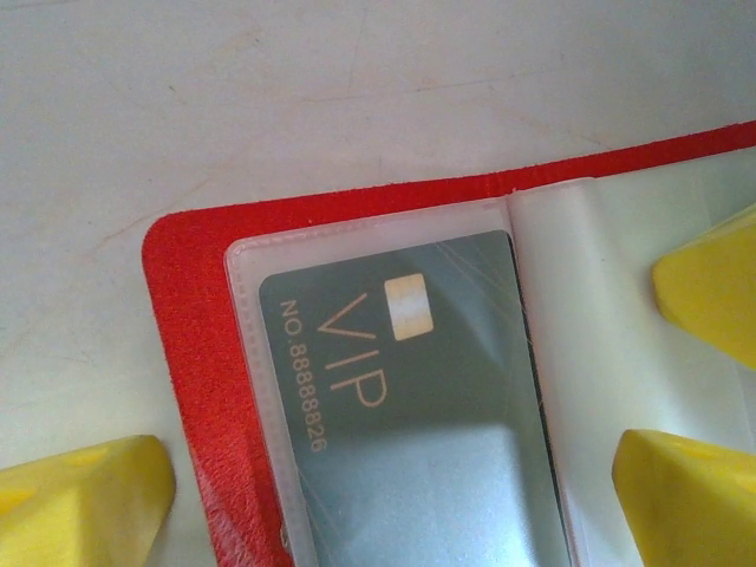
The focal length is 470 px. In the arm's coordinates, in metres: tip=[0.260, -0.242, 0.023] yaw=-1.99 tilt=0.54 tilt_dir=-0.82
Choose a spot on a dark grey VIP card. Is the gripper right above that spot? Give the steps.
Dark grey VIP card: at (384, 440)
Going straight down, the gripper lands at: (386, 455)
Gap right in the image ≈ -0.001 m
Gap up in the image ≈ 0.004 m
Image right, in the arm's axes = (cos(yaw), sin(yaw)) = (cos(-1.99), sin(-1.99)) = (-0.407, -0.913)
Image up, in the arm's axes = (-sin(yaw), cos(yaw)) = (0.913, -0.407)
Move = gap right · image right + gap up · image up = -0.001 · (-0.407, -0.913) + 0.004 · (0.913, -0.407) = (0.004, -0.001) m
Goal = tip + move = (0.260, -0.242) + (0.004, -0.001) = (0.264, -0.243) m
Length of the move = √(0.004² + (-0.001)²) = 0.004 m
Lined up (within 0.02 m)? 0.004 < 0.02, so yes
